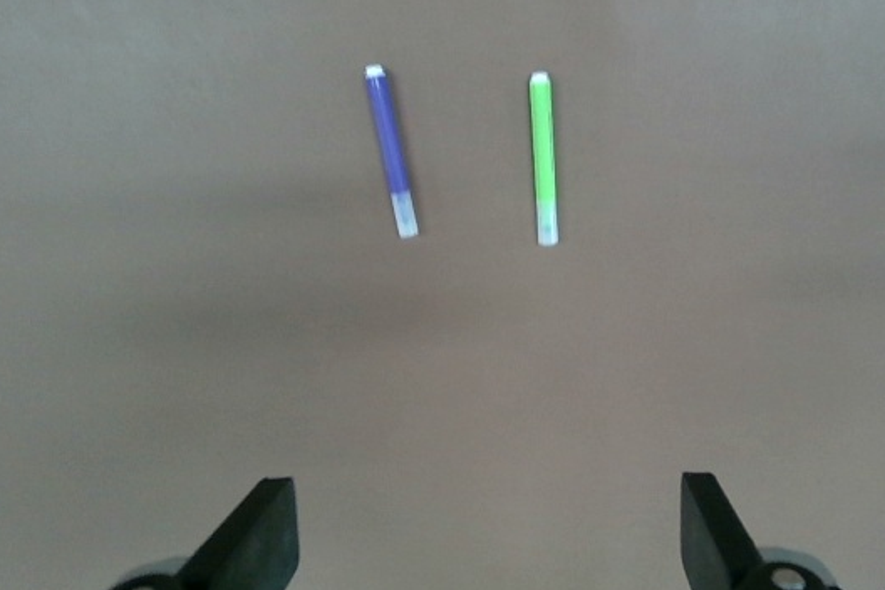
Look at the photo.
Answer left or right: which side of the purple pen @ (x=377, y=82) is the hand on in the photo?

Right.

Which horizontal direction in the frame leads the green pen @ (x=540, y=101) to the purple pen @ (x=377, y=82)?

Left.

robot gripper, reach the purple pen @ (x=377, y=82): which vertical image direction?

Up.

